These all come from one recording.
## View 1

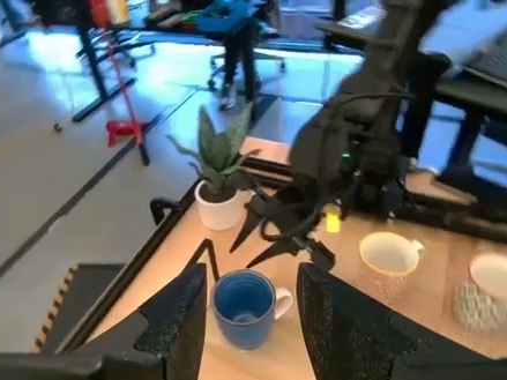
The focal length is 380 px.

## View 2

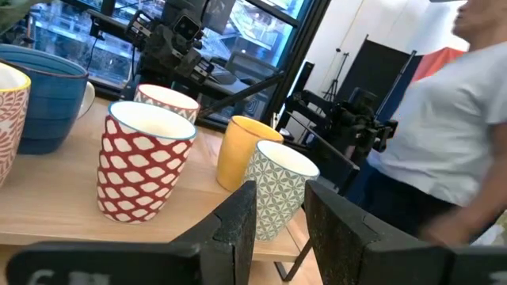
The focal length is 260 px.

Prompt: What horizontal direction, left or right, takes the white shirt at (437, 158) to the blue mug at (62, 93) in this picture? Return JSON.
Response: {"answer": "left"}

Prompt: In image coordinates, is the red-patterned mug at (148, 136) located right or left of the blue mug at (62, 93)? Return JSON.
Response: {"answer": "right"}

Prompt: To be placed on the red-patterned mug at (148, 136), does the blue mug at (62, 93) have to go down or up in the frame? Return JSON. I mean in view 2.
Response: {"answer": "down"}

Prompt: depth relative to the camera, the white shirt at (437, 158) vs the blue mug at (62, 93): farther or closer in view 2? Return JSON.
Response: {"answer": "farther"}

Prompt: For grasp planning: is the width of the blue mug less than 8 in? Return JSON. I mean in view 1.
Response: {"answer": true}

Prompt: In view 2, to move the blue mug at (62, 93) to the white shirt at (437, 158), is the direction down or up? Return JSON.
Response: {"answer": "down"}

